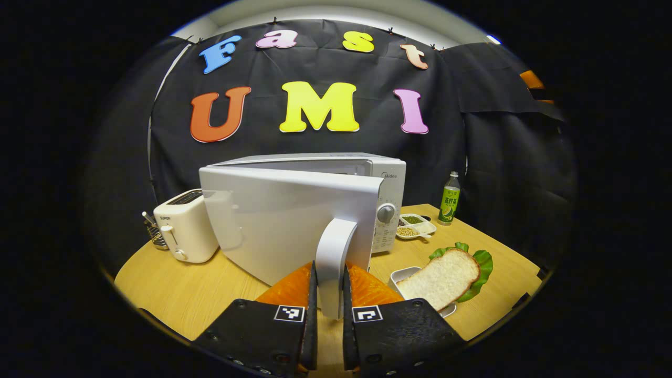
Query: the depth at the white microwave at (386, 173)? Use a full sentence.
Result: The camera sees the white microwave at (386, 173) at a depth of 29 cm.
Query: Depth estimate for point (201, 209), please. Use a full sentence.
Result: Measured from the camera, point (201, 209) is 29 cm away.
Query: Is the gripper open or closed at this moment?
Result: The gripper is closed around the handle of the appliance door.
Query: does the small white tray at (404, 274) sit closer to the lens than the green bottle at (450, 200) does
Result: yep
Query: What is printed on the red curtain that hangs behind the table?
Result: The curtain behind the table is black rather than red, and it bears colourful letters spelling "Fast UMI".
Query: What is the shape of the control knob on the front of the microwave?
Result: Round
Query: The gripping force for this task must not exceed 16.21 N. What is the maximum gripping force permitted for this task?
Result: The maximum permitted gripping force is 16.21 N.
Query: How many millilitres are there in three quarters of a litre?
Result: There are 750 millilitres in three quarters of a litre.
